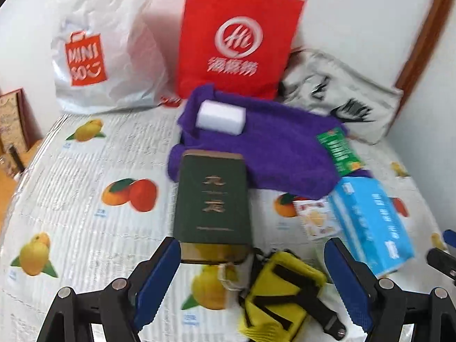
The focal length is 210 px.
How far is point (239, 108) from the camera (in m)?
0.39
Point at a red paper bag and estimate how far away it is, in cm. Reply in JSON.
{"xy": [235, 36], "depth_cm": 33.8}
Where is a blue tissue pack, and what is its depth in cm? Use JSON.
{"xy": [374, 220], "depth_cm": 26.1}
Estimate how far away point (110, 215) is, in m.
0.23
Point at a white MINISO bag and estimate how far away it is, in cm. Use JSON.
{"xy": [103, 43], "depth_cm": 21.4}
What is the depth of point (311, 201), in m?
0.33
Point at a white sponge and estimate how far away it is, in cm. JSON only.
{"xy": [221, 116], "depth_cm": 36.0}
